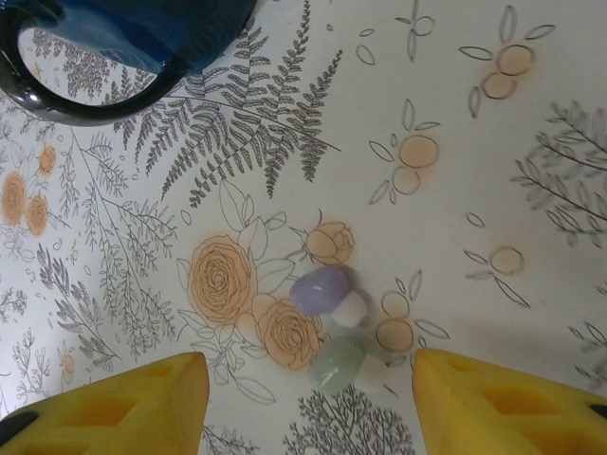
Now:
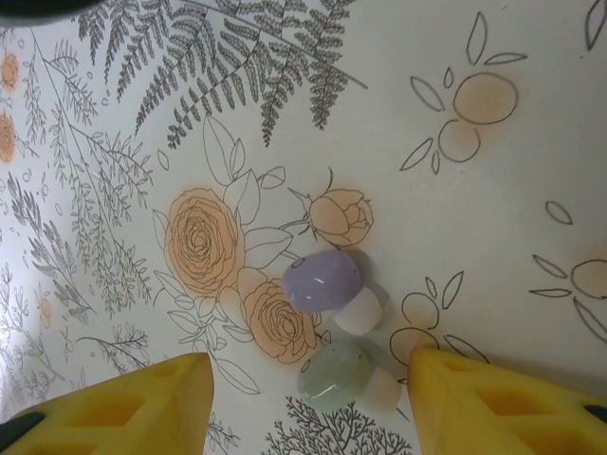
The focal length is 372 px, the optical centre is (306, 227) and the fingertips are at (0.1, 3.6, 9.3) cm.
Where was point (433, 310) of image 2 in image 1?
[405, 303]
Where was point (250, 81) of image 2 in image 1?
[255, 152]
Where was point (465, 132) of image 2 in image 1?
[409, 174]
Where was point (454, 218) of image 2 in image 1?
[410, 233]
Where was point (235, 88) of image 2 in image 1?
[244, 158]
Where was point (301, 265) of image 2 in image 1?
[302, 279]
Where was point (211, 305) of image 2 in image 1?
[229, 331]
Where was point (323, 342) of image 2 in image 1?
[324, 344]
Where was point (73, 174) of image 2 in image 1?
[103, 238]
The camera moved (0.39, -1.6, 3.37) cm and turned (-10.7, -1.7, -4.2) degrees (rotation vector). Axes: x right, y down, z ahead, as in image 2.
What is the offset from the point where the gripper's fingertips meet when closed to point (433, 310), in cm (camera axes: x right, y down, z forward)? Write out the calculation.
Same point in image 1: (405, 303)
Lens distortion: small
With the camera's turn undone = (405, 303) rotated by (10.7, 1.7, 4.2) degrees = (411, 240)
Disparity in y = 240 - 310 = -70 px
Pixels from centre = 240 - 227 = 13 px
Depth = (focal length × move down - pixels from centre × move ahead) / disparity = (372 × (-1.6) - 13 × 3.37) / (-70) = (-595.2 - 43.81) / (-70) = -639.01 / (-70) = 9.1 cm
Right of the camera = (x - centre x) × depth / focal length = (433 - 306) × 9.1 / 372 = 3.1 cm
Down from the camera = (y - centre y) × depth / focal length = (310 - 227) × 9.1 / 372 = 2.0 cm
From the fingertips = (right, down, depth) - fingertips = (3.1, 2.0, 9.1) - (0.1, 3.6, 9.3) = (3.0, -1.6, -0.2) cm
Would closing now pinch that exact spot? maybe
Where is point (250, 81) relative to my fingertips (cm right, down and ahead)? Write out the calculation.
Same point in image 1: (255, 152)
Lens distortion: small
With the camera's turn undone = (255, 152) rotated by (10.7, 1.7, 4.2) degrees = (272, 73)
Disparity in x = 272 - 250 = 22 px
Pixels from centre = 272 - 306 = -34 px
Depth = (focal length × move right - pixels from centre × move ahead) / disparity = (372 × 0.39 - (-34) × 3.37) / 22 = (145.08 - (-114.58)) / 22 = 259.66 / 22 = 11.8 cm
Right of the camera = (x - centre x) × depth / focal length = (250 - 306) × 11.8 / 372 = -1.8 cm
Down from the camera = (y - centre y) × depth / focal length = (81 - 227) × 11.8 / 372 = -4.6 cm
From the fingertips = (right, down, depth) - fingertips = (-1.8, -4.6, 11.8) - (0.1, 3.6, 9.3) = (-1.9, -8.2, 2.5) cm
Would closing now pinch that exact spot? no
